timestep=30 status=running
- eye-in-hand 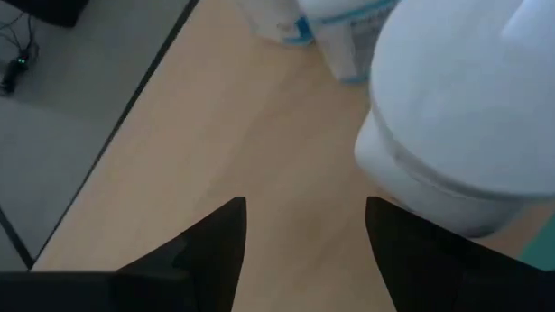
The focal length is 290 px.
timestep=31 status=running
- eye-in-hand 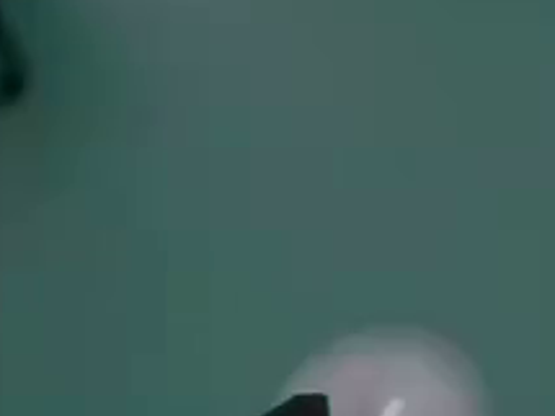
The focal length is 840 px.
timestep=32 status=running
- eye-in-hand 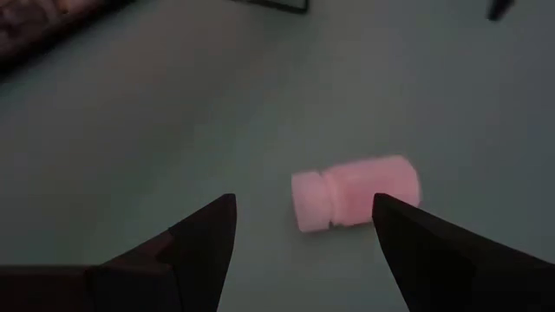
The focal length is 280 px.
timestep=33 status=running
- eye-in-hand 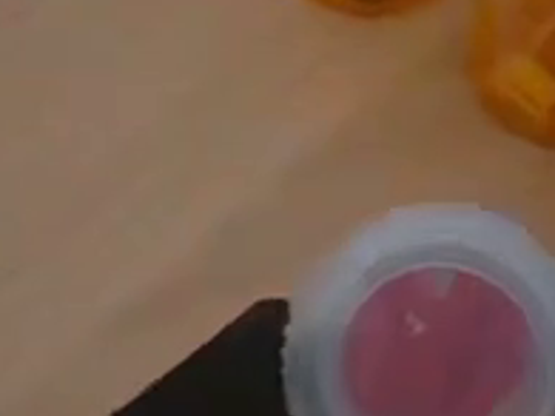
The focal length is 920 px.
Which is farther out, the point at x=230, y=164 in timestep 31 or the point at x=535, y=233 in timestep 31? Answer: The point at x=230, y=164 in timestep 31.
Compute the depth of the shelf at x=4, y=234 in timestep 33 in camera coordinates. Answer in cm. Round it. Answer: Around 16 cm.
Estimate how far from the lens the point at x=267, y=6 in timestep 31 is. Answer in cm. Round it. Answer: Around 38 cm.
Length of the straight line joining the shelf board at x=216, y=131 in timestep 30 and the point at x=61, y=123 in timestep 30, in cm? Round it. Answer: Around 203 cm.
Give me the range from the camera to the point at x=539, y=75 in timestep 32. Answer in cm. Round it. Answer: Around 23 cm.
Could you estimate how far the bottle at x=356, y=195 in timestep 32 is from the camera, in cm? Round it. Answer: Around 14 cm.
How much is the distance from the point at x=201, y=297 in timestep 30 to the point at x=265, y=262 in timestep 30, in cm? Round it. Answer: Around 7 cm.
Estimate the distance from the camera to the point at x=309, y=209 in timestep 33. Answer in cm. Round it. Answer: Around 16 cm.
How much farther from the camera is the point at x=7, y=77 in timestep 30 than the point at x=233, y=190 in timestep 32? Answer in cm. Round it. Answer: 181 cm.
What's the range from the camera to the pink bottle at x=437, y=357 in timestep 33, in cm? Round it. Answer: Around 9 cm.
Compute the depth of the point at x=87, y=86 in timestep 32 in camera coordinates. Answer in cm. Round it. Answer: Around 25 cm.
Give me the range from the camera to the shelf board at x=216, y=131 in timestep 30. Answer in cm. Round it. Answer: Around 15 cm.
